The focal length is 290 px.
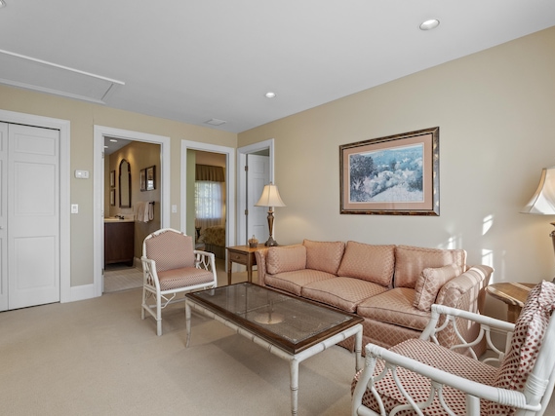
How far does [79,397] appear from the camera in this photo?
184 centimetres

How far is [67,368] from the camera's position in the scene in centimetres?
215

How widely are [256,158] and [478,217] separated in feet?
11.9

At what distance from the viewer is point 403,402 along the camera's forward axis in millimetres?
1120

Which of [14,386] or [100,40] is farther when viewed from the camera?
[100,40]

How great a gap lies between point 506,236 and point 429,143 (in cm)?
102

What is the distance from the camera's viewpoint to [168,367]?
7.07 ft

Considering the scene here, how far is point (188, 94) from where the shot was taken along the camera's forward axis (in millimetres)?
3434

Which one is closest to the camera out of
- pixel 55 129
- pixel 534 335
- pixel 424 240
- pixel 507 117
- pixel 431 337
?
pixel 534 335

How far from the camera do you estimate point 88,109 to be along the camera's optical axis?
377cm

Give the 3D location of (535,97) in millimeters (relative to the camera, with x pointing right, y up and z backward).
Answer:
(1952, 831, -2194)

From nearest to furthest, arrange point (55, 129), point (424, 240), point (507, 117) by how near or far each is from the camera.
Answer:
point (507, 117), point (424, 240), point (55, 129)

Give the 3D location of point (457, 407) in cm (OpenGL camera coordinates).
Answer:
(66, -74, -107)

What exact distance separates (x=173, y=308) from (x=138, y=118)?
2651mm

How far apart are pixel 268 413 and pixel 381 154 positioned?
2.53 metres

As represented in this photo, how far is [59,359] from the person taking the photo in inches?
89.2

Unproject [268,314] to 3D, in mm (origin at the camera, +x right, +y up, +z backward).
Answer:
(-60, -732, -2014)

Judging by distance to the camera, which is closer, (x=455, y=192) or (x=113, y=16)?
(x=113, y=16)

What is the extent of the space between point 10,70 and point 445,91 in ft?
13.6

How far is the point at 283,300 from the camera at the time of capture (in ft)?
7.61

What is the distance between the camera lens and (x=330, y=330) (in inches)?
67.6

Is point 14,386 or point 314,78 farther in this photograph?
point 314,78

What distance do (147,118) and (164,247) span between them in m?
2.08
